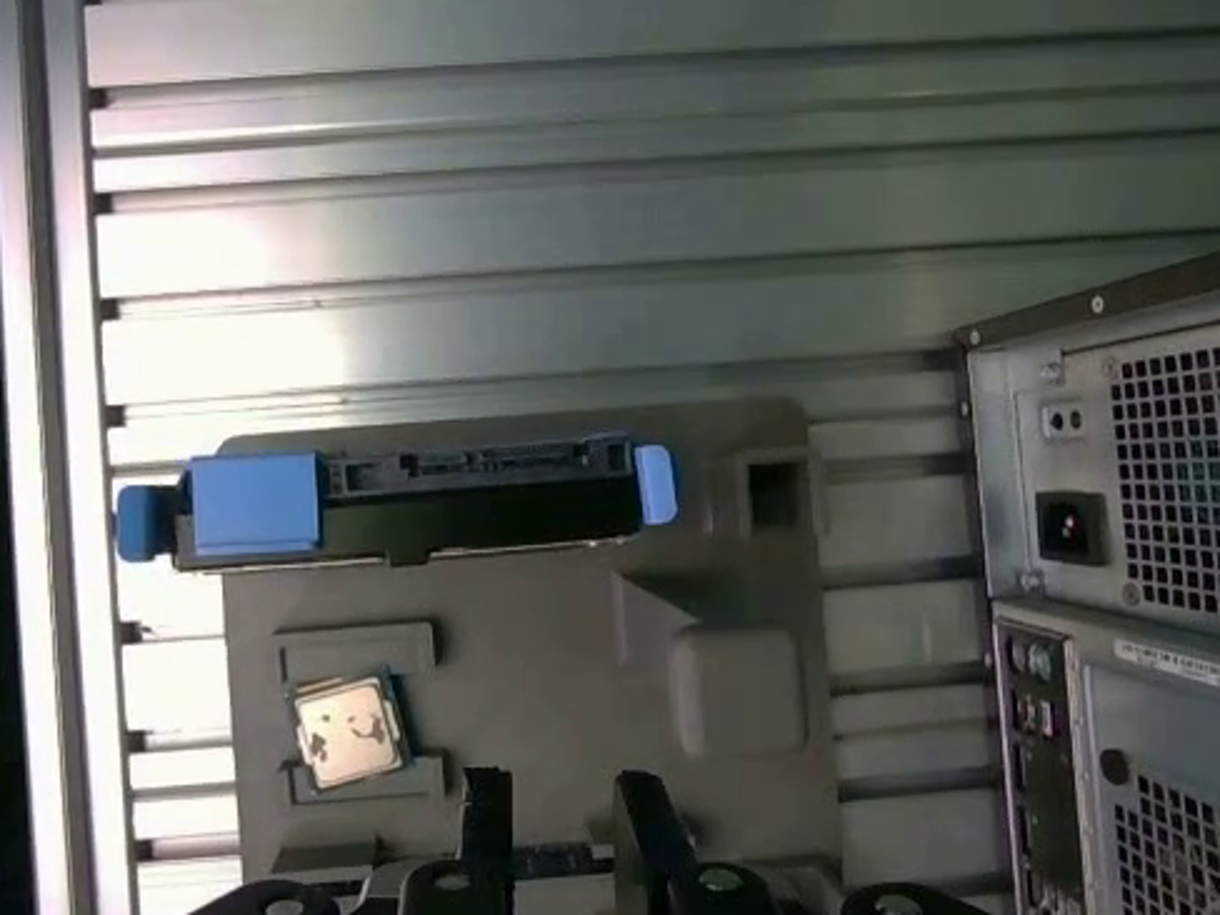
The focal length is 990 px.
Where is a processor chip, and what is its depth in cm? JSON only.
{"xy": [346, 733], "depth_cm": 34.2}
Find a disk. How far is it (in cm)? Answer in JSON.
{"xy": [406, 508], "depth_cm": 21.1}
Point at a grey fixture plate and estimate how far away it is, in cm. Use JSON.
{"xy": [528, 663], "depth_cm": 35.8}
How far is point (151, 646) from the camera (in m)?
0.361
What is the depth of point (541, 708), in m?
0.358
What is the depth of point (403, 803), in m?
0.352
